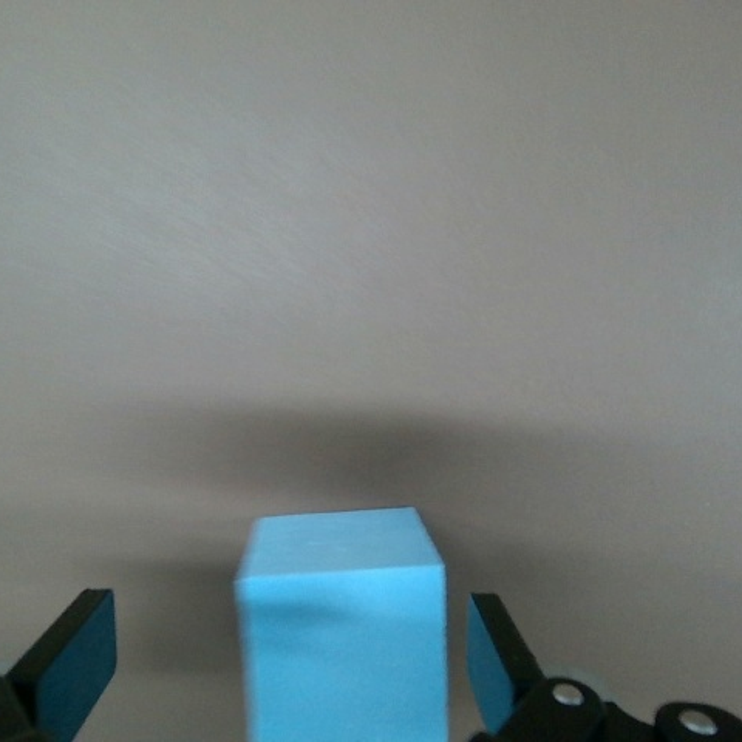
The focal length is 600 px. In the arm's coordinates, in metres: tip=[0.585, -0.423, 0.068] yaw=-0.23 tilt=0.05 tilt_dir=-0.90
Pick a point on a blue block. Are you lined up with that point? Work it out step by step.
Blue block: pixel (342, 620)
Spot straight below the gripper: (293, 604)
Error right in the image ≈ 0.013 m
Error up in the image ≈ -0.004 m
Image right, in the arm's axes = (cos(yaw), sin(yaw)) = (cos(-0.23), sin(-0.23)) = (0.974, -0.228)
Image up, in the arm's axes = (-sin(yaw), cos(yaw)) = (0.228, 0.974)
Move = error right × image right + error up × image up = 0.013 × (0.974, -0.228) + (-0.004) × (0.228, 0.974) = (0.012, -0.007) m
Goal = tip + move = (0.585, -0.423) + (0.012, -0.007) = (0.597, -0.430) m
Distance to move = √(0.012² + (-0.007)²) = 0.014 m
Lined up (within 0.02 m)? 0.014 < 0.02, so yes
